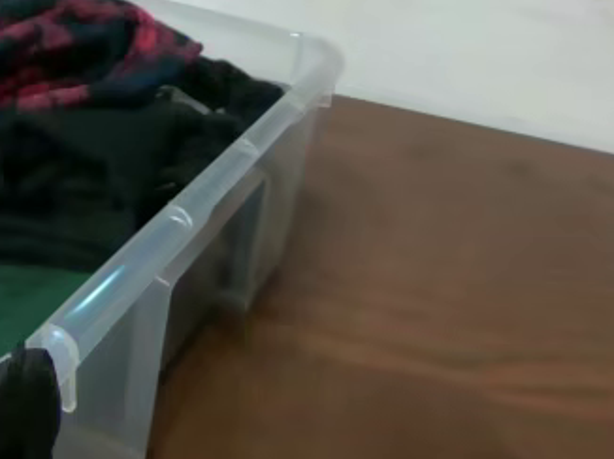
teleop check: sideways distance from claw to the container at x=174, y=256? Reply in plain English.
Roughly 5.4 cm left.
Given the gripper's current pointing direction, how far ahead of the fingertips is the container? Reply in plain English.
7.9 cm in the pointing direction.
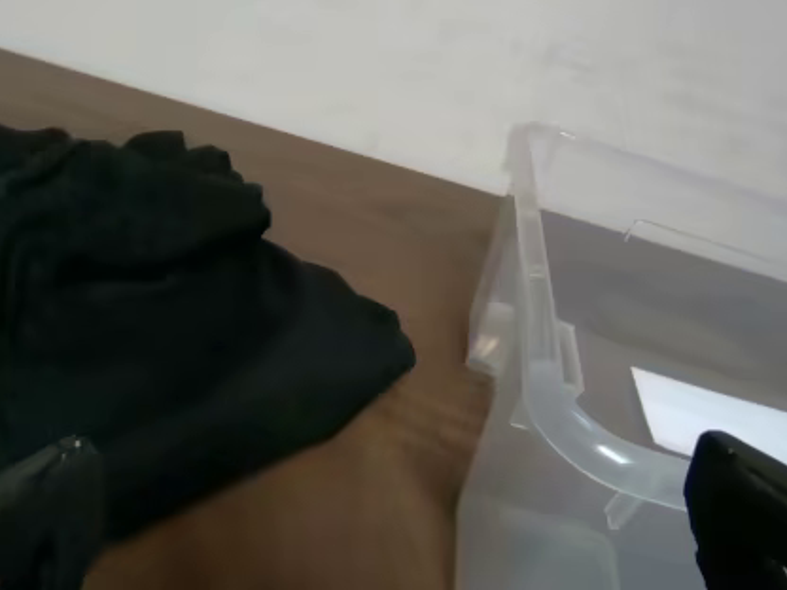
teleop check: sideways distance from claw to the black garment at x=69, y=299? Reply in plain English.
Roughly 13.5 cm left.
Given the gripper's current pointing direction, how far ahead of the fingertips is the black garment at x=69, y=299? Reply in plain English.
15.7 cm in the pointing direction.
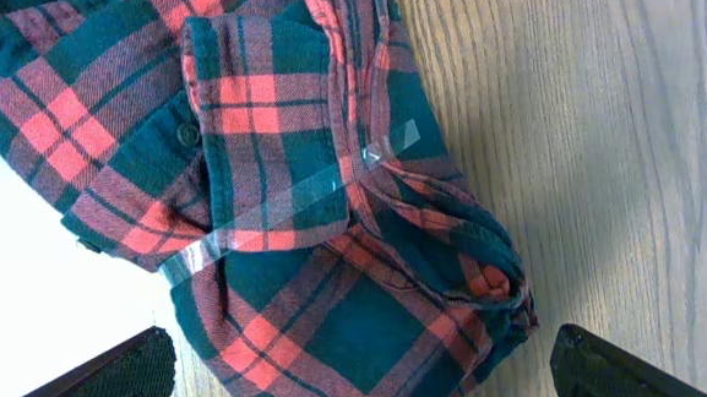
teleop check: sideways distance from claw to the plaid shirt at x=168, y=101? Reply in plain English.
Roughly 8.2 cm left.
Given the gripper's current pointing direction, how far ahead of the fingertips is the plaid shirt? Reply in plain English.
11.0 cm in the pointing direction.
